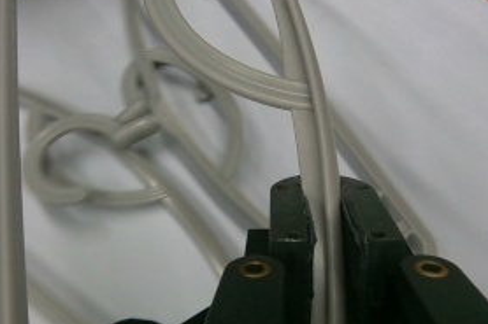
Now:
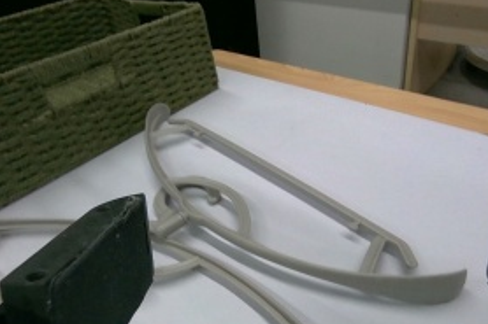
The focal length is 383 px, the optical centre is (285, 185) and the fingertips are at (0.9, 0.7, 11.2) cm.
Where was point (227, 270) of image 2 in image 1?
[196, 214]
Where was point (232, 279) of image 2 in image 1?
[196, 230]
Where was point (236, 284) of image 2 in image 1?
[199, 239]
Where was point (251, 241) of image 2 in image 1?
[229, 188]
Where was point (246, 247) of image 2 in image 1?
[226, 190]
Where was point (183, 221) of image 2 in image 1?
[152, 130]
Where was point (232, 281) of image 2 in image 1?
[196, 233]
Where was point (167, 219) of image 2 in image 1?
[134, 121]
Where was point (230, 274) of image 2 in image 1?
[198, 220]
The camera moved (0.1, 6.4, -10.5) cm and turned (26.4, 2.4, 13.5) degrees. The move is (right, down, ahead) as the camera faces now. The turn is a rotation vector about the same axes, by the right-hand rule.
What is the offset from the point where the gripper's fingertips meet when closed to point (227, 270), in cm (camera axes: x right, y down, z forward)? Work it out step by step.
In image 1: (196, 214)
Lens distortion: small
With the camera's turn undone = (196, 214) rotated by (-26.4, -2.4, -13.5) degrees = (196, 441)
Parallax in y = 441 - 270 = 171 px
Pixels from centre = 441 - 185 = 256 px
Depth = (focal length × move down - pixels from centre × move ahead) / parallax = (383 × 6.4 - 256 × (-10.5)) / 171 = (2451.2 - (-2688)) / 171 = 5139.2 / 171 = 30.1 cm
Right of the camera = (x - centre x) × depth / focal length = (227 - 285) × 30.1 / 383 = -4.6 cm
Down from the camera = (y - centre y) × depth / focal length = (270 - 185) × 30.1 / 383 = 6.7 cm
From the fingertips = (right, down, depth) - fingertips = (-4.6, 6.7, 30.1) - (0.9, 0.7, 11.2) = (-5.5, 6.0, 18.9) cm
Between the fingers? no
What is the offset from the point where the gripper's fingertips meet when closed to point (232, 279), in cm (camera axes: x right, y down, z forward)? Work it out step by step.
In image 1: (196, 230)
Lens distortion: small
With the camera's turn undone = (196, 230) rotated by (-26.4, -2.4, -13.5) degrees = (199, 463)
Parallax in y = 463 - 279 = 184 px
Pixels from centre = 463 - 185 = 278 px
Depth = (focal length × move down - pixels from centre × move ahead) / parallax = (383 × 6.4 - 278 × (-10.5)) / 184 = (2451.2 - (-2919)) / 184 = 5370.2 / 184 = 29.2 cm
Right of the camera = (x - centre x) × depth / focal length = (232 - 285) × 29.2 / 383 = -4.0 cm
Down from the camera = (y - centre y) × depth / focal length = (279 - 185) × 29.2 / 383 = 7.2 cm
From the fingertips = (right, down, depth) - fingertips = (-4.0, 7.2, 29.2) - (0.9, 0.7, 11.2) = (-4.9, 6.5, 18.0) cm
Between the fingers? no
